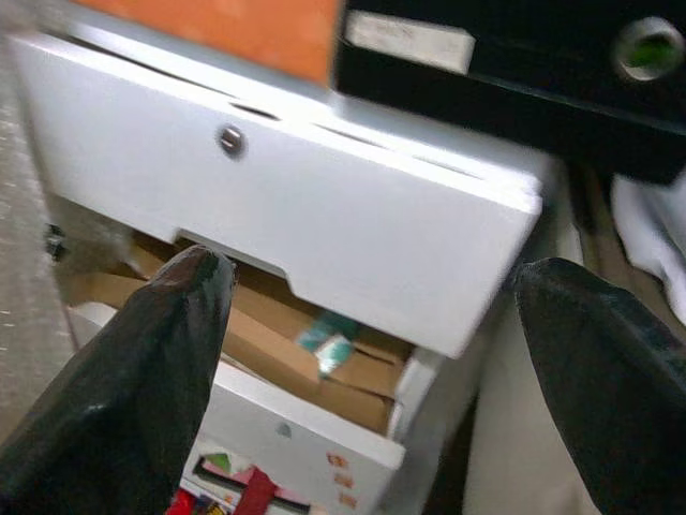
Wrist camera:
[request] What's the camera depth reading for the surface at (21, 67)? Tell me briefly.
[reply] 32.2 cm from the camera.
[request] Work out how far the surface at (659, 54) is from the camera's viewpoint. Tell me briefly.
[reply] Approximately 19.4 cm.
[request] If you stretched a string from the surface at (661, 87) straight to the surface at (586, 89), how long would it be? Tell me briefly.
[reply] About 3.0 cm, straight-line.
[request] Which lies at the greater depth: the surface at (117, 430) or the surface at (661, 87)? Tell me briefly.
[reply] The surface at (661, 87).
